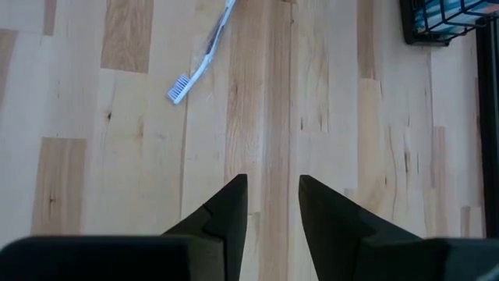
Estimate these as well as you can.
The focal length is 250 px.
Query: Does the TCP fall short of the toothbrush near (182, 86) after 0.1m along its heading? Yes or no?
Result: yes
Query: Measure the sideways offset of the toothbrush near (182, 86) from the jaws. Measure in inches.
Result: left: 3.2in
